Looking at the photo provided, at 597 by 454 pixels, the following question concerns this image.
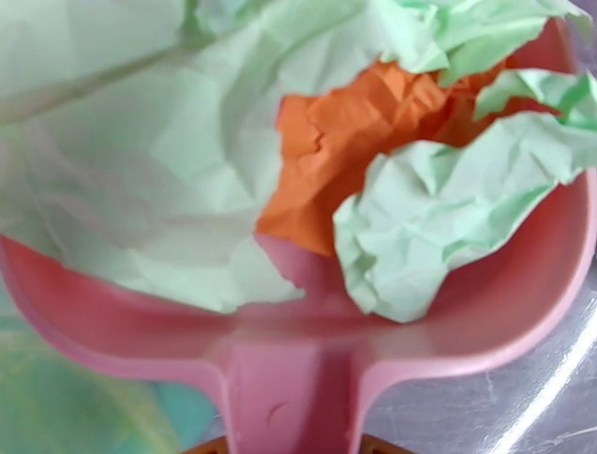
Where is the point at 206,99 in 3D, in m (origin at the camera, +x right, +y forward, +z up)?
(-0.015, 0.063, 0.022)

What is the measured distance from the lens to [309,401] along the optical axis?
6.2cm

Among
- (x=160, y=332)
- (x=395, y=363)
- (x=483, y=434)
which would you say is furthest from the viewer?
(x=483, y=434)

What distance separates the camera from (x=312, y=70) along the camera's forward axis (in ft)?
0.21

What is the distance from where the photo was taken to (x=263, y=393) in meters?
0.06

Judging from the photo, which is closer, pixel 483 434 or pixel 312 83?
pixel 312 83

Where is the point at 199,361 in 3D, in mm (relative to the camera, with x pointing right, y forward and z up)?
(-16, 60, -21)

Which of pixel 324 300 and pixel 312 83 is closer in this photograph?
pixel 312 83

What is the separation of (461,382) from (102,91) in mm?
335

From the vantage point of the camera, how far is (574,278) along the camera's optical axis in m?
0.06

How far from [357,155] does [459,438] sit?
31.6cm

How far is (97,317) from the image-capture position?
0.254ft

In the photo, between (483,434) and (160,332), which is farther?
(483,434)

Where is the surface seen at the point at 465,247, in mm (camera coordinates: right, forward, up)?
(35, 77, -4)

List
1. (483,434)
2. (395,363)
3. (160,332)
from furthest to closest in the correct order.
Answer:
(483,434), (160,332), (395,363)

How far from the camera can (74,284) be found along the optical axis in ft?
0.27

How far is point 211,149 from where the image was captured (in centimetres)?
6.6

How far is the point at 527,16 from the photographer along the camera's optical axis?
6.9cm

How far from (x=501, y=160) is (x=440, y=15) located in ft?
0.11

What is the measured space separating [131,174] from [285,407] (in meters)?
0.05

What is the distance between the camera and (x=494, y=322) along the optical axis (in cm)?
7.3

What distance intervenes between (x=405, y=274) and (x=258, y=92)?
0.148 feet

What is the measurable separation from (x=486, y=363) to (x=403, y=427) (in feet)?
0.96
